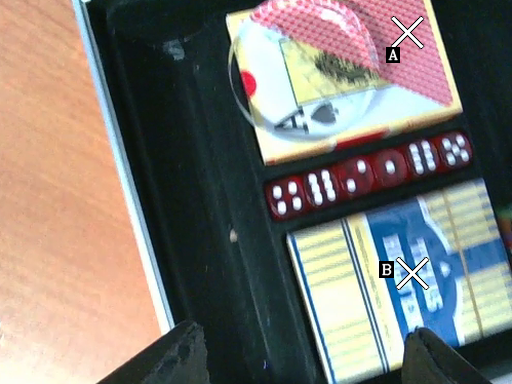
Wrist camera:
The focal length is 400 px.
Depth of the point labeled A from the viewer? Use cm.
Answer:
17.6 cm.
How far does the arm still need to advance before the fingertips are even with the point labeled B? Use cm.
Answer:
6.8 cm.
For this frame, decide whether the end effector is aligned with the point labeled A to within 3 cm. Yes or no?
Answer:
No.
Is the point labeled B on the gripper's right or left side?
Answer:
Right.
